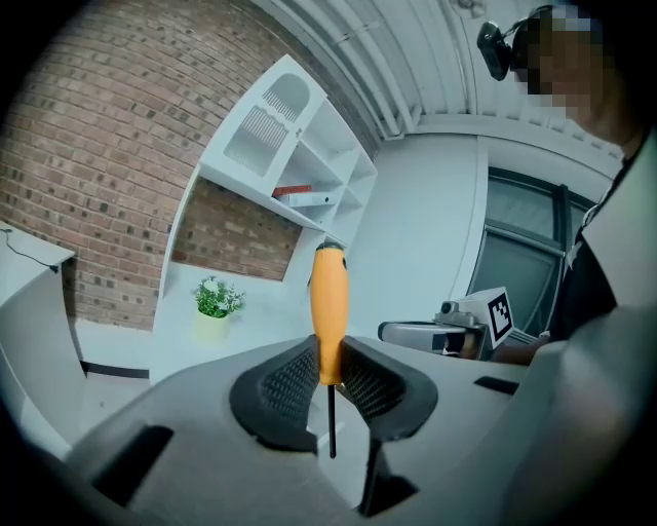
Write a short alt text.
A wrist-view fisheye photo of a gripper holding a tool in a room with a brick wall and white furniture.
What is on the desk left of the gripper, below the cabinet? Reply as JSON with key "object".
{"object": "potted plant"}
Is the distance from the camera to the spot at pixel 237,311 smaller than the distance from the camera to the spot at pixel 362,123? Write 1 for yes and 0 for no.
1
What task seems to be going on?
Handling a screwdriver with a gripper
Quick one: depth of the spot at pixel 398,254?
115.4 cm
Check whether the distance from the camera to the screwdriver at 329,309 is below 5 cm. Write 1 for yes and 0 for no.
0
